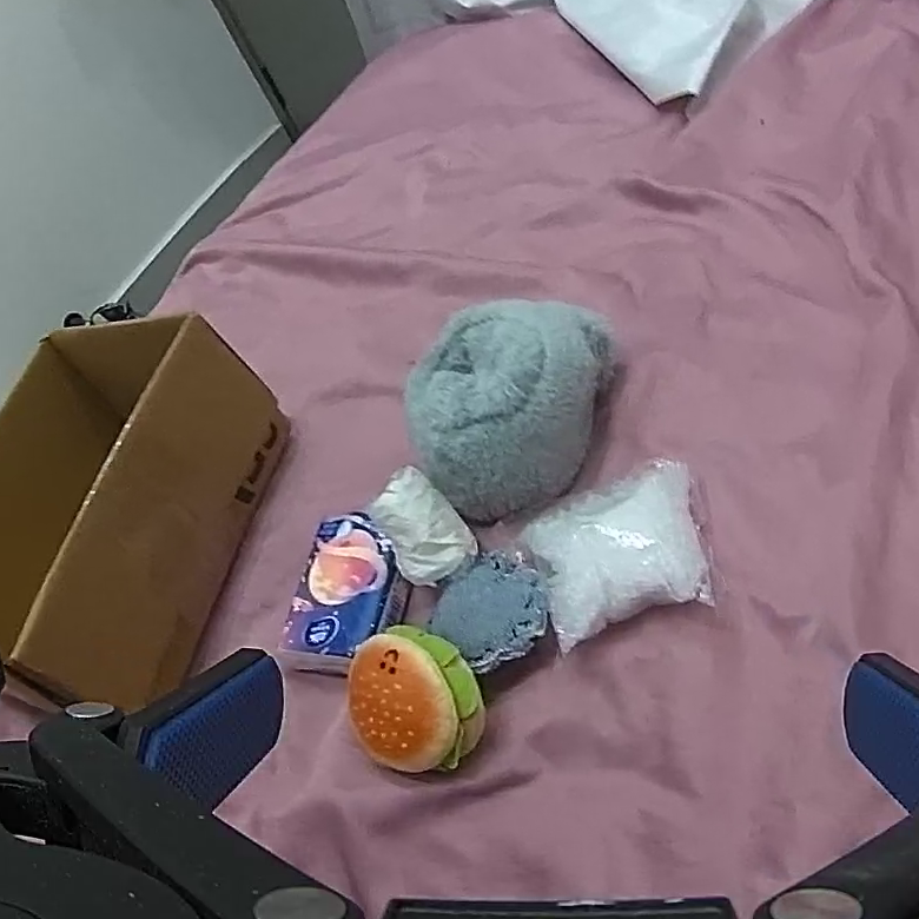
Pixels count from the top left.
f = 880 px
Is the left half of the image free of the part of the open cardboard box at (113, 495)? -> no
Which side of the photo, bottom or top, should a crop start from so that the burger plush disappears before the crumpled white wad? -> bottom
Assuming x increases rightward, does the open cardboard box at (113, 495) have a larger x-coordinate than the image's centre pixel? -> no
